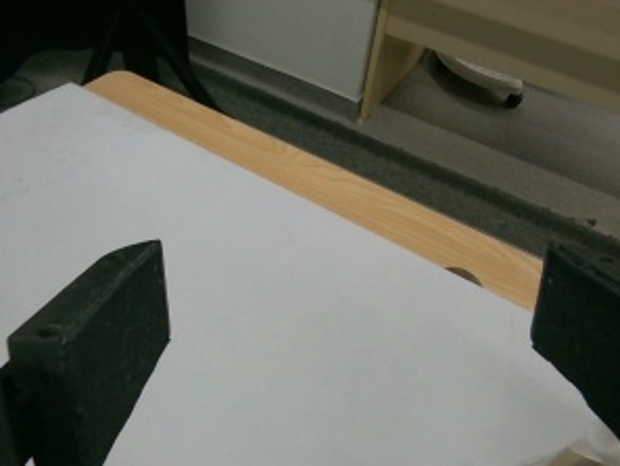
The counter at pixel (339, 189) and pixel (163, 72): which one is nearer to the camera? counter at pixel (339, 189)
Find how much deeper pixel (11, 272) is than pixel (149, 441) in this image. Report lengths in cm. Leave out the unit. 8.1
Tell me the distance from the viewpoint to pixel (46, 212). Report lengths in cm. Leave out the unit. 44.0
From the camera's point of view, which is nearer: pixel (191, 235) or pixel (213, 36)? pixel (191, 235)
what depth is pixel (259, 233) at
Report lengths in cm. Leave out the unit. 44.6
